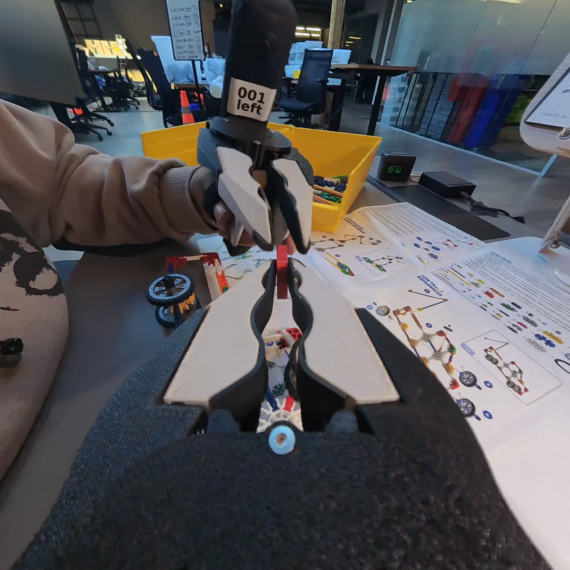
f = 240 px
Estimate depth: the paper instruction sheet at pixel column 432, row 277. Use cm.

32.8 cm

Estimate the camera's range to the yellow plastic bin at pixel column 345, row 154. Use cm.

56.5 cm

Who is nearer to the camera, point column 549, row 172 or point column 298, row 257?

point column 298, row 257

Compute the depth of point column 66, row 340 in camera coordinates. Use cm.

24.0 cm

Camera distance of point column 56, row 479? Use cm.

15.9 cm

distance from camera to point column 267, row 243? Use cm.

13.8 cm

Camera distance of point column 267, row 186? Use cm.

20.1 cm

